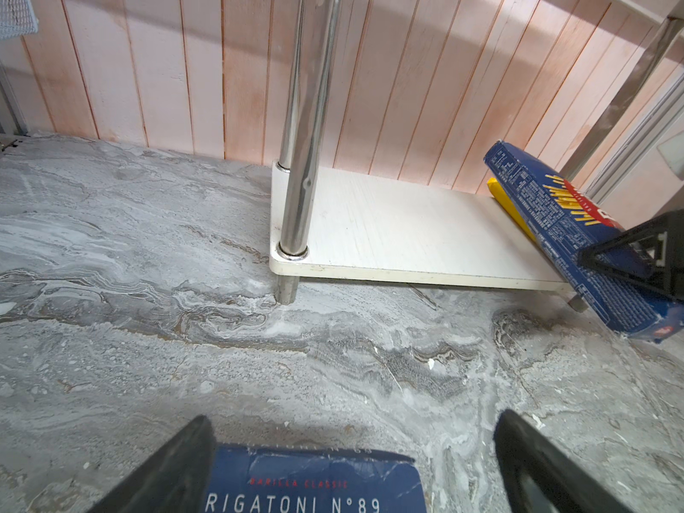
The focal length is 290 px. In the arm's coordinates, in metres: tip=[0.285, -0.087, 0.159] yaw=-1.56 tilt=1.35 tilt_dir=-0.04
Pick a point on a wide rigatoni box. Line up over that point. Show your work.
Wide rigatoni box: at (316, 484)
Going straight down, the gripper lands at: (312, 503)
Offset right in the picture ≈ 0.001 m
Offset up in the picture ≈ 0.008 m
Picture right, in the arm's axes = (cos(yaw), sin(yaw)) = (cos(-1.56), sin(-1.56)) = (0.011, -1.000)
Picture up, in the arm's axes = (-sin(yaw), cos(yaw)) = (1.000, 0.011)
Move = offset right * picture right + offset up * picture up = 0.001 * (0.011, -1.000) + 0.008 * (1.000, 0.011) = (0.008, -0.001) m
Target = tip + move = (0.285, -0.087) + (0.008, -0.001) = (0.293, -0.088) m
Distance to move = sqrt(0.008^2 + (-0.001)^2) = 0.008 m
Lined up before the move (within 0.02 m)? 0.008 < 0.02, so yes
